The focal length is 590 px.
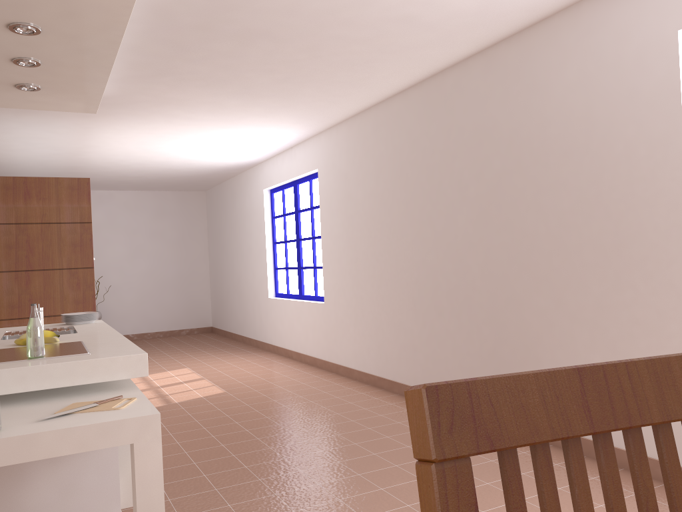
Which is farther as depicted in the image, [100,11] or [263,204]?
[263,204]

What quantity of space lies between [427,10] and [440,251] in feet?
5.87

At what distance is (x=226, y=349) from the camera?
322 inches

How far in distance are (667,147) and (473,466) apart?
1.90 metres

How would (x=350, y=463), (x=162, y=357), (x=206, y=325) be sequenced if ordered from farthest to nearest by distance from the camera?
(x=206, y=325) → (x=162, y=357) → (x=350, y=463)

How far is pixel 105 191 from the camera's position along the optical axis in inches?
383

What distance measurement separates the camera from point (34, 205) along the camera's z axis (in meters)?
5.05

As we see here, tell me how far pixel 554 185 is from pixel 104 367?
2.57m

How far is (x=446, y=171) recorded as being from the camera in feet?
14.2

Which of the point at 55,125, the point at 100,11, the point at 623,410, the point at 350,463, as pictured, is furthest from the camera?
the point at 55,125

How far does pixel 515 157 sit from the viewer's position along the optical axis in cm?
369

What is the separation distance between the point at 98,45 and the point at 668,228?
3.03 meters

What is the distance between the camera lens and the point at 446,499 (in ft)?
1.39

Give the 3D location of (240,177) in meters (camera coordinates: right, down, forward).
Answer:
(-1.47, -1.16, 8.65)

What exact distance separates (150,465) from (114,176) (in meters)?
6.99

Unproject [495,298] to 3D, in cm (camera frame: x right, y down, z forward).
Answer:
(102, 28, 391)

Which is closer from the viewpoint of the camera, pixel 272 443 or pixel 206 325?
pixel 272 443

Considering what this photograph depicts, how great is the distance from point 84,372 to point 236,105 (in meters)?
3.08

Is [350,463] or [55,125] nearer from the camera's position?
[350,463]

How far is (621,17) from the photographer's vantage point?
2.99m

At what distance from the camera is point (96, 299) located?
962cm

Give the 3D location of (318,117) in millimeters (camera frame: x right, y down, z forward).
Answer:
(-214, -1291, 5491)

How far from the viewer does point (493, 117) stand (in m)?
3.86
